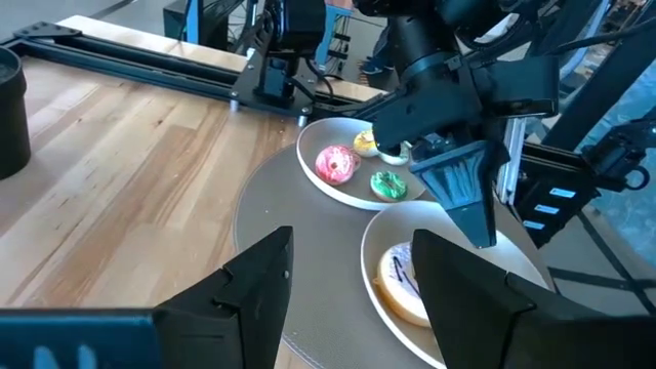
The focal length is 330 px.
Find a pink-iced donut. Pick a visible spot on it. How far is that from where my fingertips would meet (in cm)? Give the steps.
Where the fingertips would meet: at (361, 245), depth ≈ 11.0 cm
Pink-iced donut: at (338, 160), depth ≈ 44.4 cm
Forward = object depth - fingertip depth = 44.4 - 11.0 = 33.4 cm
Right of the fingertips ≈ 0.1 cm
Down from the fingertips ≈ -5.6 cm
Total distance = √(forward² + right² + down²) = √(33.4² + 0.1² + (-5.6)²) = 33.9 cm
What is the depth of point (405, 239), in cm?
38.6
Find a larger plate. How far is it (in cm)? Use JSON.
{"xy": [411, 215], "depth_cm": 40.1}
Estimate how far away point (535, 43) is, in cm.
48.2
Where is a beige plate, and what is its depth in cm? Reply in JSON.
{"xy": [333, 131], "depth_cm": 52.8}
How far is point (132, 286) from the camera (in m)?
0.28
